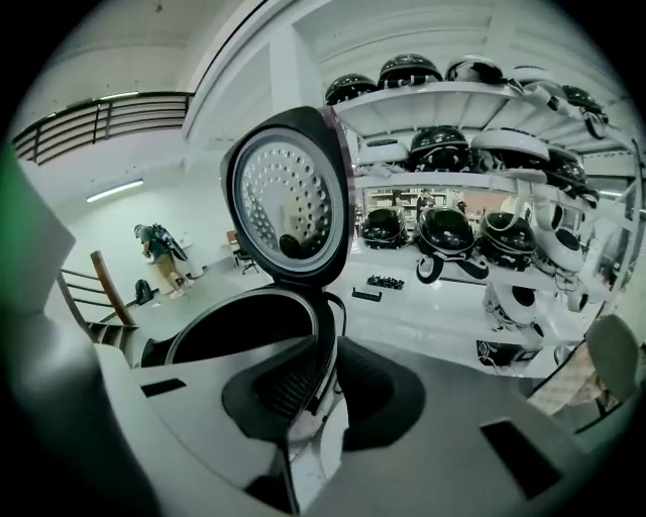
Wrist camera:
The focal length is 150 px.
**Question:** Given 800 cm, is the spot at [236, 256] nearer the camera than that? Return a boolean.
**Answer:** True

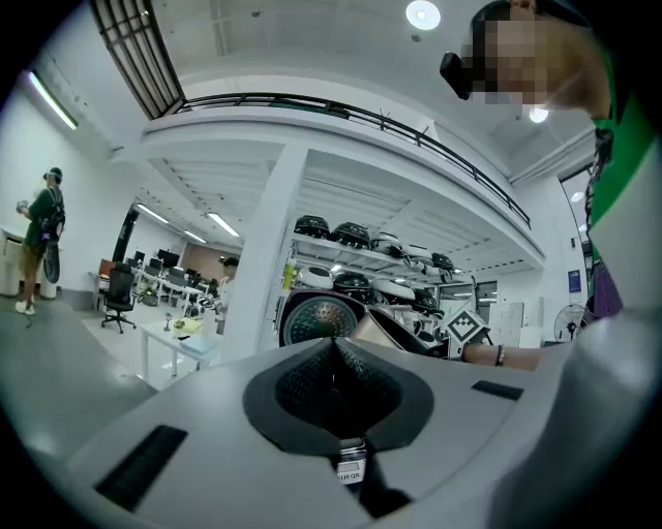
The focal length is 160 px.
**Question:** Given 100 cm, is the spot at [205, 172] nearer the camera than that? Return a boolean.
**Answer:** False

